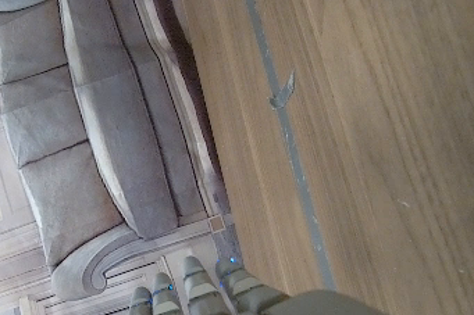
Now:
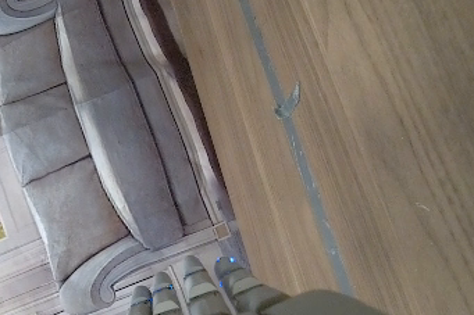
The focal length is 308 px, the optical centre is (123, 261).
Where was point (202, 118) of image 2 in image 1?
[203, 108]
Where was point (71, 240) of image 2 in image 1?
[65, 225]
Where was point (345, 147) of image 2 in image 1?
[334, 140]
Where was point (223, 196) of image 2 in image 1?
[219, 188]
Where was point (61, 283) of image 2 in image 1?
[54, 268]
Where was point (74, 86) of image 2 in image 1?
[75, 68]
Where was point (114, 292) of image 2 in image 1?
[106, 279]
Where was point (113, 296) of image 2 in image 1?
[104, 283]
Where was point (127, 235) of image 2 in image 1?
[121, 222]
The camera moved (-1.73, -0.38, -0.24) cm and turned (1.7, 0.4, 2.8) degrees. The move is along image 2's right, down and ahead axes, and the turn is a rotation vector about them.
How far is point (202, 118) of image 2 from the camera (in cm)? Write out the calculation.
Same point in image 1: (203, 108)
Lens distortion: small, but non-square pixels can throw off triangulation
Depth ≈ 58.1 cm
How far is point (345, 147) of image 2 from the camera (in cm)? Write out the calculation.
Same point in image 1: (334, 140)
Lens distortion: small, but non-square pixels can throw off triangulation
Depth ≈ 22.7 cm
